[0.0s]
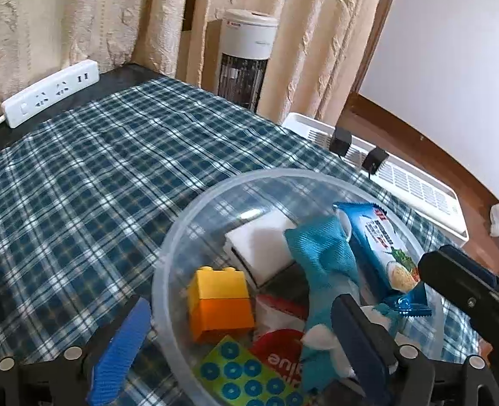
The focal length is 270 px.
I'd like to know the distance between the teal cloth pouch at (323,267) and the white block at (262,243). 48 millimetres.
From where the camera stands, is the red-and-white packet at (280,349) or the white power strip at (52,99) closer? The red-and-white packet.
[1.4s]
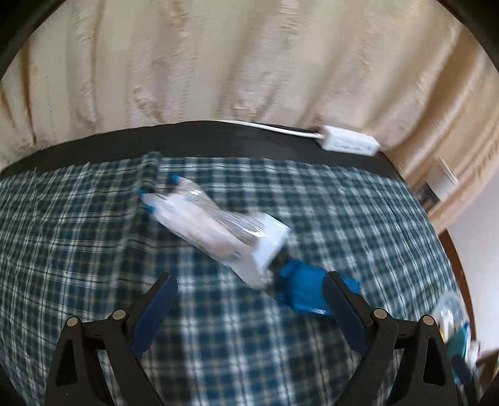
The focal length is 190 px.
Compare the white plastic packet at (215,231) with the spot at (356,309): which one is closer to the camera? The spot at (356,309).
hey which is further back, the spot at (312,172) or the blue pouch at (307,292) The spot at (312,172).
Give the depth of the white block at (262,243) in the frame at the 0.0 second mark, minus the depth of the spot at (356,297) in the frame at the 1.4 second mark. 108 millimetres.
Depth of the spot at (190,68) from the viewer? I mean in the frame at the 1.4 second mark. 211 millimetres.
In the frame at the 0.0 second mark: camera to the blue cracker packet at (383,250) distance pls 173 millimetres.
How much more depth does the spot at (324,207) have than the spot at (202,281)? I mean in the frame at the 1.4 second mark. 87 millimetres.
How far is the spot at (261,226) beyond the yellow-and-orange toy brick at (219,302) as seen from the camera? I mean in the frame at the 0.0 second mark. 51 millimetres.
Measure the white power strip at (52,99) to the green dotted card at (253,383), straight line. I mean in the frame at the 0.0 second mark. 470 millimetres.
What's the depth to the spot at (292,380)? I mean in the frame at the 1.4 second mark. 125 millimetres.
